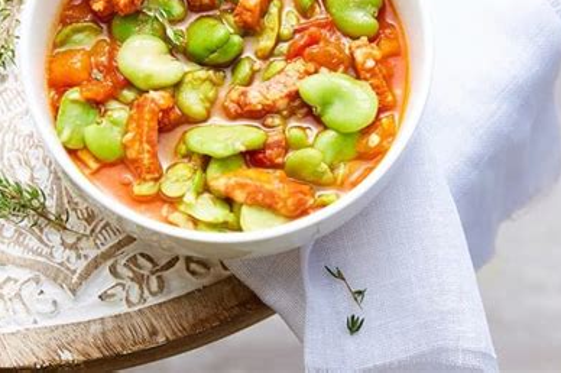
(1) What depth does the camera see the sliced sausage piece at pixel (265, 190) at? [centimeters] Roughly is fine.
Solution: 58 cm
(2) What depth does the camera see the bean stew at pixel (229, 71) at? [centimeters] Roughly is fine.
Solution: 61 cm
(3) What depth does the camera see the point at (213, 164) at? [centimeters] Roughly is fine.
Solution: 59 cm
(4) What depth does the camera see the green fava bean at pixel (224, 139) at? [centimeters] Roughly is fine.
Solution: 59 cm
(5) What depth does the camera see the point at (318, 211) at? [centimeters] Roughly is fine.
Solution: 58 cm
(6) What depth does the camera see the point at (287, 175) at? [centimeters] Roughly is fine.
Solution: 59 cm
